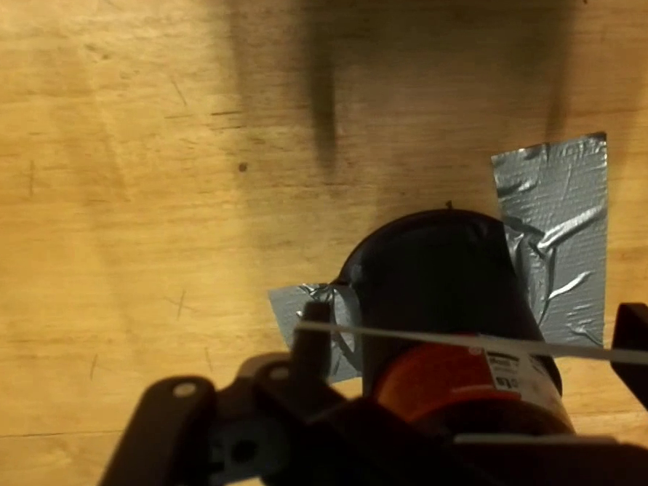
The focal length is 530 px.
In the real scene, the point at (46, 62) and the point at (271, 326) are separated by fifteen centimetres, point to point.
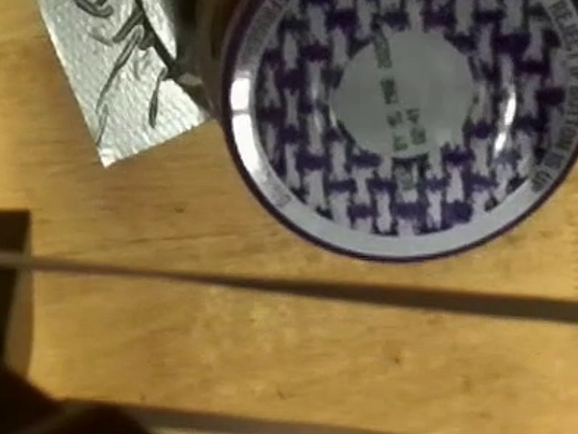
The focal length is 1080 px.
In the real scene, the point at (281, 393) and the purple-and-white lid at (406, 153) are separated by nineteen centimetres, point to point.
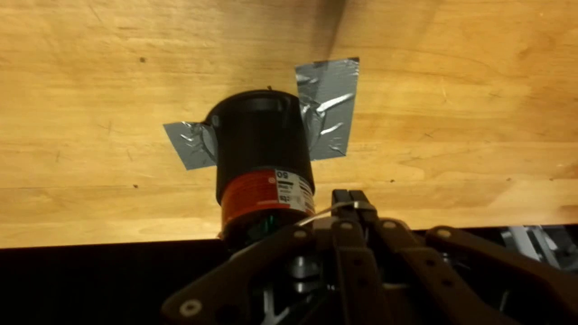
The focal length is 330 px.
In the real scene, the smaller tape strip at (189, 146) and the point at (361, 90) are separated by sixteen centimetres, point to point.
